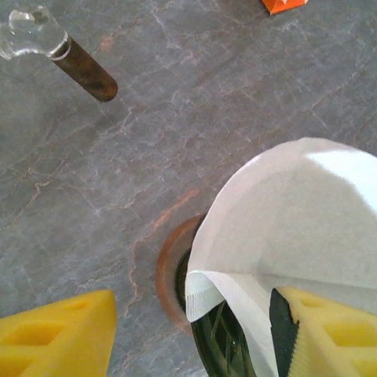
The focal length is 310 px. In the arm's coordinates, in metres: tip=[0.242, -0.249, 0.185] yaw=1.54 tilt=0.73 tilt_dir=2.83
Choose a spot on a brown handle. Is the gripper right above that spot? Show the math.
Brown handle: at (86, 71)
Spot straight below the gripper: (145, 279)
Offset right in the picture ≈ -0.052 m
Offset up in the picture ≈ 0.145 m
Picture right, in the arm's axes = (cos(yaw), sin(yaw)) = (cos(1.54), sin(1.54)) = (0.031, 1.000)
Picture up, in the arm's axes = (-sin(yaw), cos(yaw)) = (-1.000, 0.031)
Move = offset right * picture right + offset up * picture up = -0.052 * (0.031, 1.000) + 0.145 * (-1.000, 0.031) = (-0.147, -0.048) m
Goal = tip + move = (0.242, -0.249) + (-0.147, -0.048) = (0.095, -0.297) m
Distance to move = sqrt((-0.147)^2 + (-0.048)^2) = 0.155 m
Lined up (within 0.02 m)? 0.155 >= 0.02, so no
